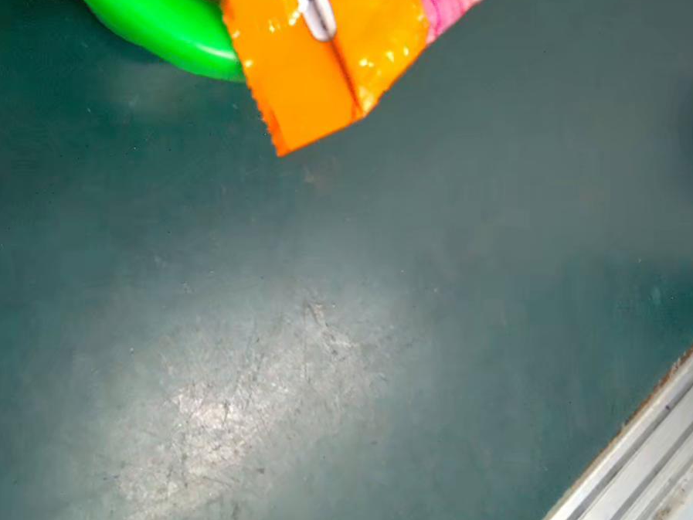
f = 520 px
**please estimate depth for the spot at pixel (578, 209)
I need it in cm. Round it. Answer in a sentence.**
I'd estimate 38 cm.

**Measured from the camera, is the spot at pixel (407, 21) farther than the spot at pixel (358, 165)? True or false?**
false

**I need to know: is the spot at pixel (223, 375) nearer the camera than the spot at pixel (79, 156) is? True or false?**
false

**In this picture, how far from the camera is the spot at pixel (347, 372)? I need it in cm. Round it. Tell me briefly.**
Maybe 28 cm.

